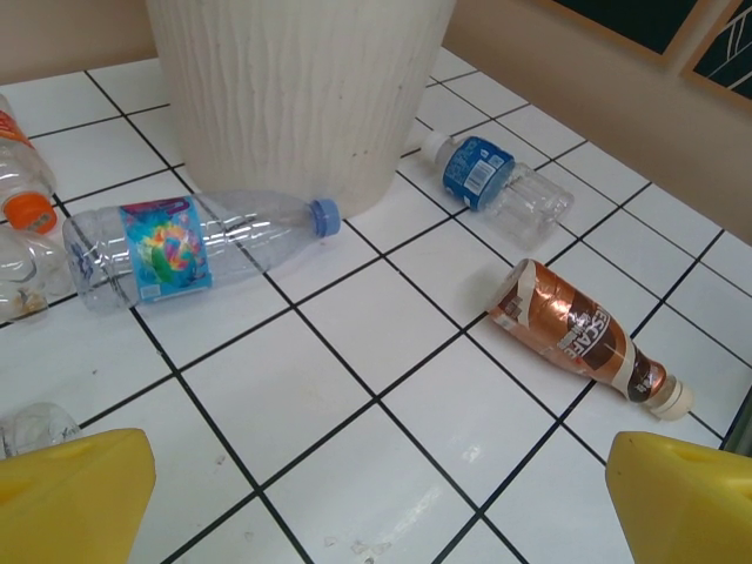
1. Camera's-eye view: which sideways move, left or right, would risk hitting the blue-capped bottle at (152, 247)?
left
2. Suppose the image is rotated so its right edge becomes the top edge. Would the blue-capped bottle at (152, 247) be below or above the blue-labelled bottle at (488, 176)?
below
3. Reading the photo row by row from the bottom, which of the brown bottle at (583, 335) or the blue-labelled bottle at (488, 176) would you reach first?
the brown bottle
